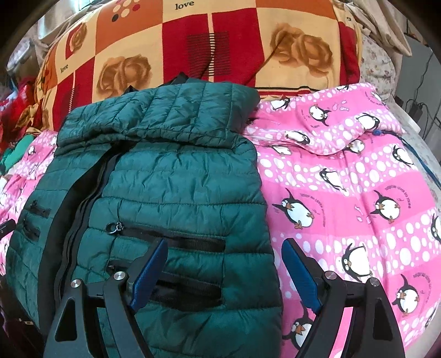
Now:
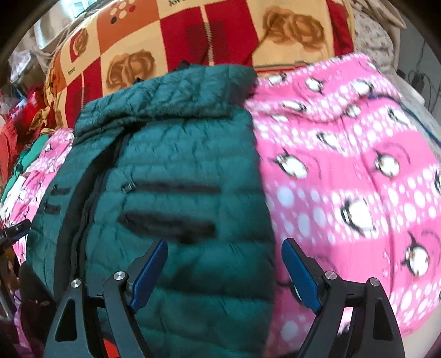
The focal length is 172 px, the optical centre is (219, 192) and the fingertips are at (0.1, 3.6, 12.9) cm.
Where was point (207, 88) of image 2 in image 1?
[206, 110]
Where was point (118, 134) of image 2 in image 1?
[104, 152]
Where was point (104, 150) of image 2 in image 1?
[87, 171]
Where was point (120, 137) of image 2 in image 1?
[106, 157]
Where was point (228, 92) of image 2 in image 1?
[230, 117]
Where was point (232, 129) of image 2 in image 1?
[234, 165]
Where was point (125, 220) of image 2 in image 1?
[113, 269]
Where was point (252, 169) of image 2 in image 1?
[257, 220]
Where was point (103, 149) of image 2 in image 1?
[86, 169]
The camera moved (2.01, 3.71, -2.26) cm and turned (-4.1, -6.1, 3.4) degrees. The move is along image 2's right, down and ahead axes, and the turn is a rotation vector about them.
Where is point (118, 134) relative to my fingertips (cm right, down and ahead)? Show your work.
In image 1: (104, 152)
Lens distortion: too large to triangulate
Depth: about 25.8 cm
Right of the camera: about -18.2 cm
Down from the camera: about -10.6 cm
Offset = (right, down, depth) - fingertips = (-18.2, -10.6, 25.8) - (0.1, 3.6, 12.9) = (-18.3, -14.2, 12.9) cm
If I closed now, would that point be between the fingertips? no
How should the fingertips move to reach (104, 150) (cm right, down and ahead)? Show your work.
In image 1: (87, 171)
Lens distortion: too large to triangulate
Depth: about 22.6 cm
Right of the camera: about -18.6 cm
Down from the camera: about -6.8 cm
Offset = (right, down, depth) - fingertips = (-18.6, -6.8, 22.6) - (0.1, 3.6, 12.9) = (-18.7, -10.4, 9.7) cm
If I closed now, would that point be between the fingertips? no
